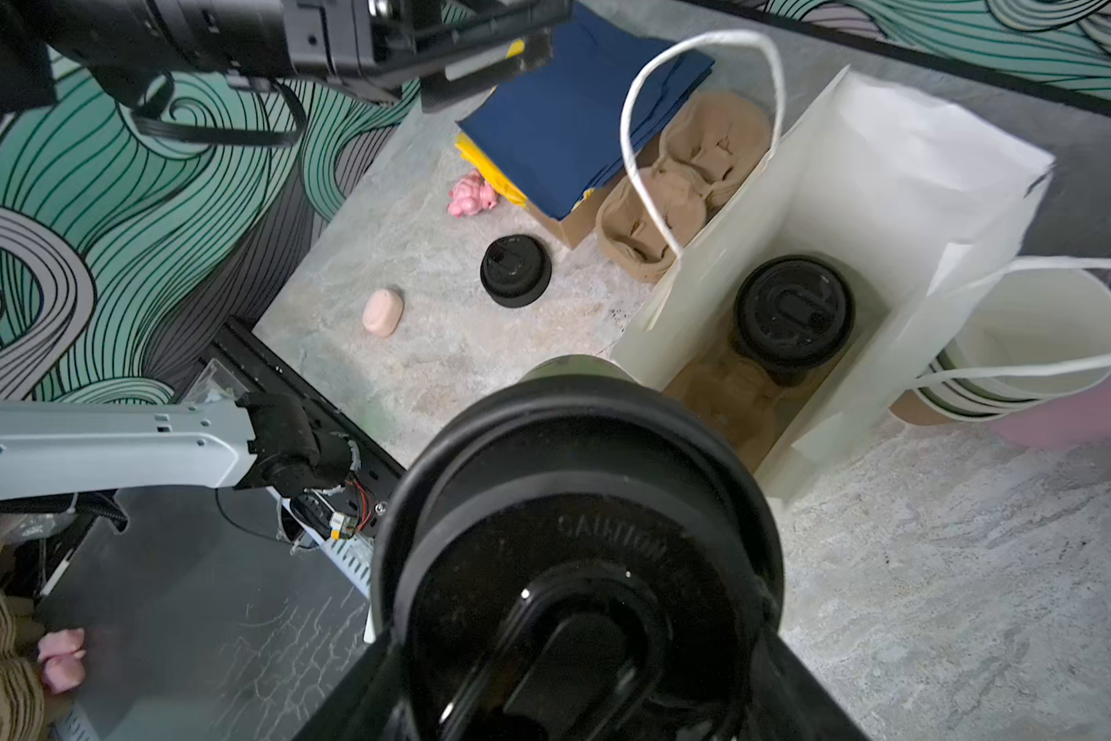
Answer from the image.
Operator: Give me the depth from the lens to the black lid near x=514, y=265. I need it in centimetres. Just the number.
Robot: 55.6
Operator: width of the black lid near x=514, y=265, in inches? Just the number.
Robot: 3.4
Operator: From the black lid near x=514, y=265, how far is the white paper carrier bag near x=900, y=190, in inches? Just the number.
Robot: 15.4
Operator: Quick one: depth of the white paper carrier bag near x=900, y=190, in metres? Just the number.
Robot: 0.278
